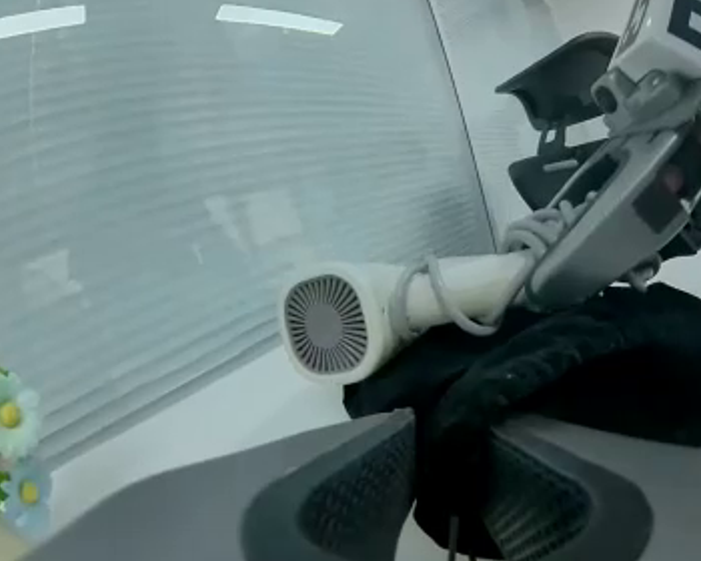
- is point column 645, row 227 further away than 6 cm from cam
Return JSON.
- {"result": true}
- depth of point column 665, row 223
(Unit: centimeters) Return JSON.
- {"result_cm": 7.8}
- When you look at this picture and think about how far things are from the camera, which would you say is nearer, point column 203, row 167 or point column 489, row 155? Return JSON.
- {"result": "point column 203, row 167"}
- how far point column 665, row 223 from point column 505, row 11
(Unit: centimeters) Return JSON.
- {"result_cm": 173.9}
